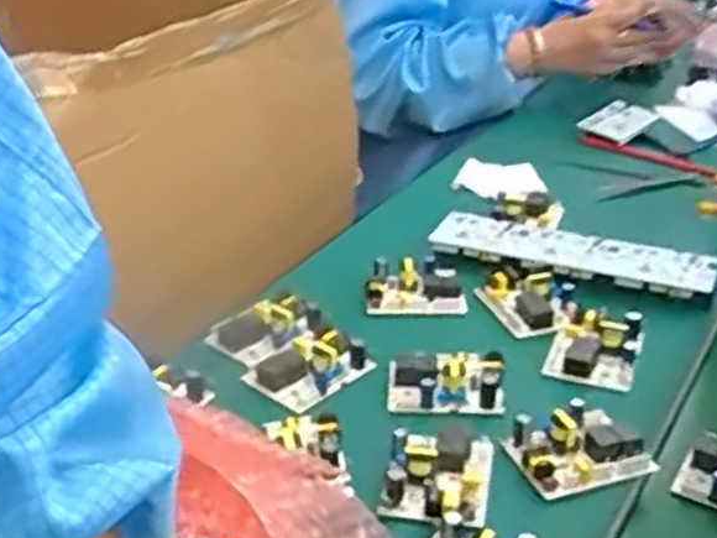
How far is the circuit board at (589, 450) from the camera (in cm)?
62.3
